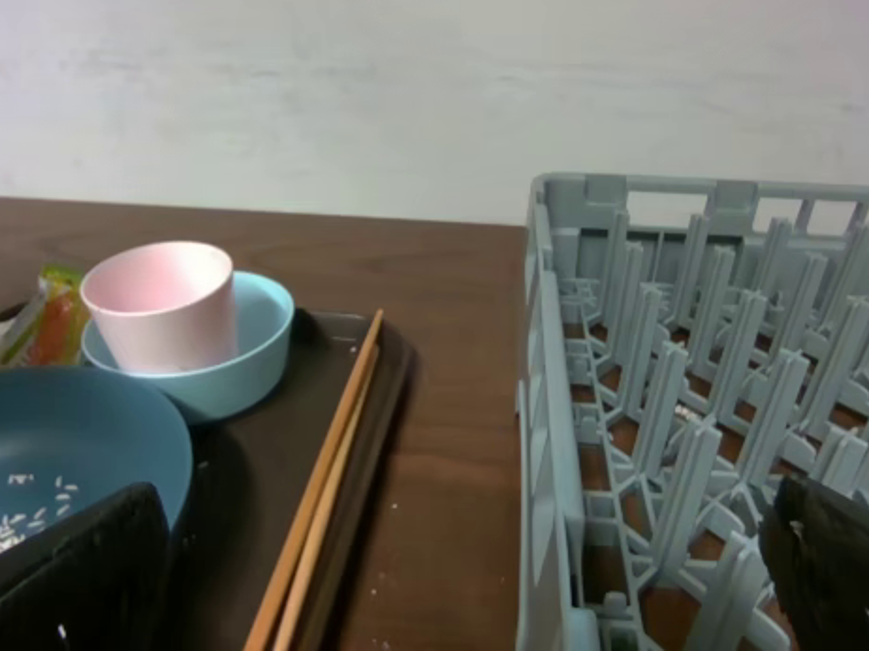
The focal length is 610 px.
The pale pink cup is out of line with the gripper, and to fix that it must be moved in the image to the right.
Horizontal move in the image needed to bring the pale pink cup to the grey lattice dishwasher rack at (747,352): right.
